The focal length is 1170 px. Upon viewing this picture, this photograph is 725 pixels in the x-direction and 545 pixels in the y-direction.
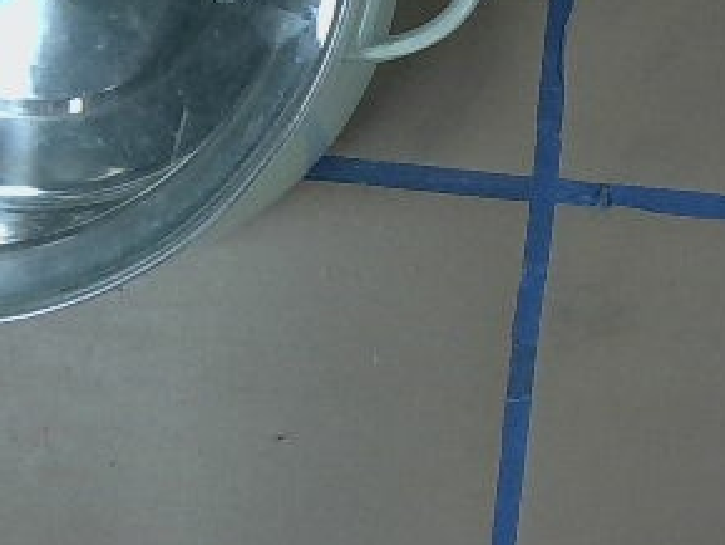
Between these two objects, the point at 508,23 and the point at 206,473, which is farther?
the point at 206,473

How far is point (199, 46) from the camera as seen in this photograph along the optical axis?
36.4 cm

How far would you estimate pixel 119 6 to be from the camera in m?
0.37

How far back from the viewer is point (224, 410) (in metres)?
0.48

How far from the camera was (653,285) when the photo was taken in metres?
0.45

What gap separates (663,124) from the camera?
17.33 inches

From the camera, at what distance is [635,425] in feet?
1.52

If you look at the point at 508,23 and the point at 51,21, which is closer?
the point at 51,21

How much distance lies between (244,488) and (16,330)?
10.9 centimetres

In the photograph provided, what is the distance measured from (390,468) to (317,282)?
0.08 metres

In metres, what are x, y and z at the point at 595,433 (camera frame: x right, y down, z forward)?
(0.093, 0.064, 0.465)

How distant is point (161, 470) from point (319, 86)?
0.713ft

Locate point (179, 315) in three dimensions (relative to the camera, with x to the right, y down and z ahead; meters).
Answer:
(-0.071, 0.016, 0.471)

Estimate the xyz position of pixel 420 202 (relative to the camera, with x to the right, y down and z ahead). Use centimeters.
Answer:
(2.2, -2.7, 45.5)

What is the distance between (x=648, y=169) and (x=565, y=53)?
0.06 metres

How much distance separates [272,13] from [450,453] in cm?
20.8

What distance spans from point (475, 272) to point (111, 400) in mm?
152

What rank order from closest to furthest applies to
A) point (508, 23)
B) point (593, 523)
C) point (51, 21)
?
point (51, 21)
point (508, 23)
point (593, 523)

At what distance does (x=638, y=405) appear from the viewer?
0.46 metres

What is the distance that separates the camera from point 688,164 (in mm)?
442

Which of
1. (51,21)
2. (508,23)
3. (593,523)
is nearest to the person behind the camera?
(51,21)

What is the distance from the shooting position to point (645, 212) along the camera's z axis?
44.7 cm
